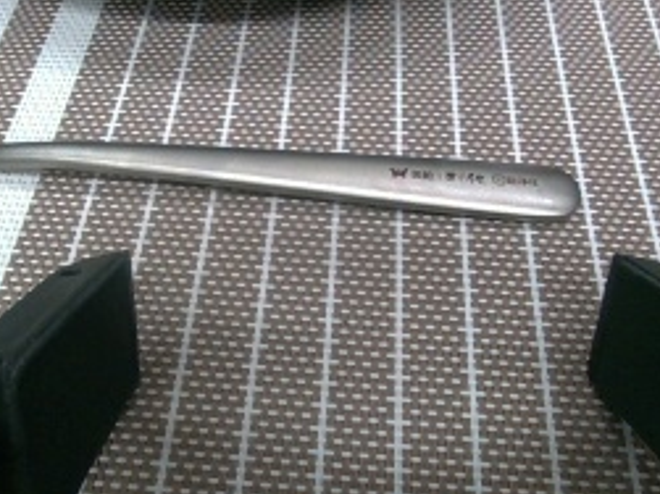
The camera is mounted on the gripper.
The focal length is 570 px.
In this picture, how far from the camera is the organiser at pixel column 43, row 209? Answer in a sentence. I can't tell, because I don't see any organiser.
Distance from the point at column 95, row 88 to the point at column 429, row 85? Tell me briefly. 77 millimetres or so.
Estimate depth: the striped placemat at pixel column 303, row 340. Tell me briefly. 102 millimetres from the camera.
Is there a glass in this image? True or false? False
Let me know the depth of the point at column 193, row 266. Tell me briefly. 109 millimetres or so.
